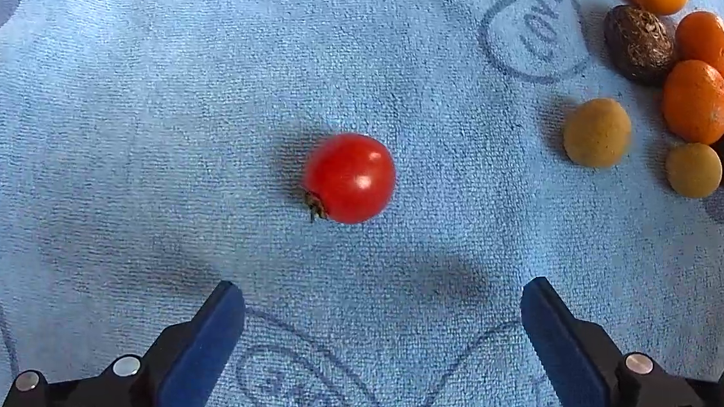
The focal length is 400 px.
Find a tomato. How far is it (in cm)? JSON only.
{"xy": [349, 178], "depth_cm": 12.2}
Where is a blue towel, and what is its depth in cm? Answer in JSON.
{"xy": [322, 8], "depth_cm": 16.2}
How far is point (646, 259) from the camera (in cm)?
13.7
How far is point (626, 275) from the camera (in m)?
0.135
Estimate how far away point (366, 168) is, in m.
0.123
